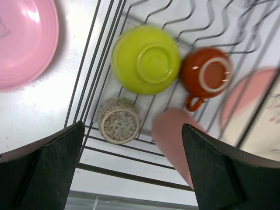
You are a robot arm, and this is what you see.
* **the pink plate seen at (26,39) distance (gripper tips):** 22.5 centimeters.
